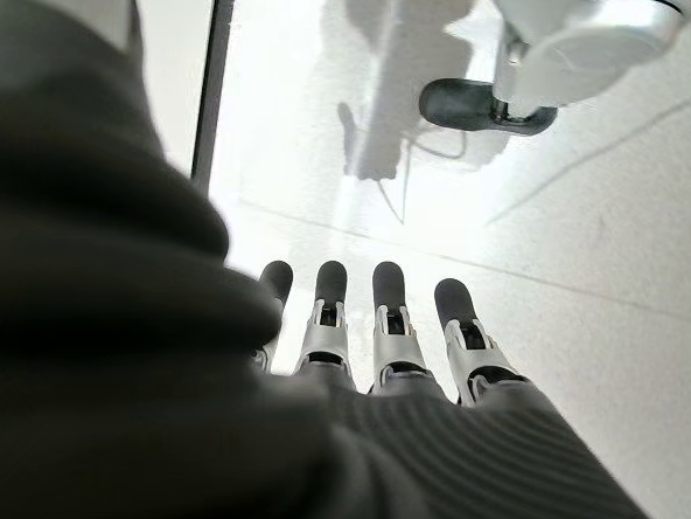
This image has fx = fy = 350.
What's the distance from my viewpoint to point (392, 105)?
52.5 cm
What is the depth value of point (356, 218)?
55.8 cm
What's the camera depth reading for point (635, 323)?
51.0 cm
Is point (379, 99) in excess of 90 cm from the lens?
no
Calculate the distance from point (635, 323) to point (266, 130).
61.2 cm
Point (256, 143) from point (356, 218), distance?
20.1 cm
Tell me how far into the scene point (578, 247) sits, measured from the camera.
50.6 cm
